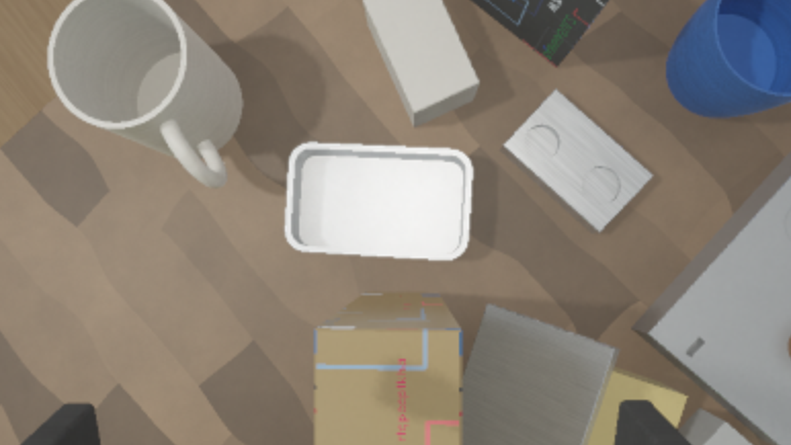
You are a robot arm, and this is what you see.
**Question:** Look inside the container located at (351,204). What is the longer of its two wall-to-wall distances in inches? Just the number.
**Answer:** 4.3

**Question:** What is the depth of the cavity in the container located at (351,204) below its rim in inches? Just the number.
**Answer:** 0.9

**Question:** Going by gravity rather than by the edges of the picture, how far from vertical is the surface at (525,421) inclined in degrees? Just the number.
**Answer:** 58

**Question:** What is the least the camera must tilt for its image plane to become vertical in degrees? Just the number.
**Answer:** 86

